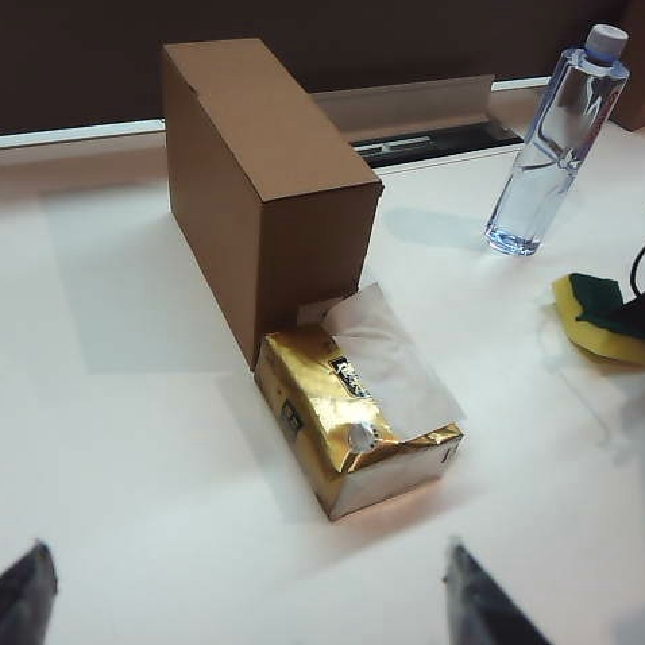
Verify: TCP axis passes within 1.8 centimetres of the brown cardboard box @ (274, 199).
[A] Yes [B] No
Answer: B
How far should you strafe to line up with the tissue pack @ (355, 462)?
[A] right: 3.8 centimetres [B] left: 3.8 centimetres
Answer: A
Tell me the along-axis distance from the gripper's tips to the tissue pack @ (355, 462).
[A] 14.0 centimetres [B] 24.0 centimetres [C] 8.1 centimetres
Answer: B
how far do I still have to push forward to be even with the brown cardboard box @ (274, 199)
[A] 68.9 centimetres [B] 31.7 centimetres [C] 14.6 centimetres
Answer: B
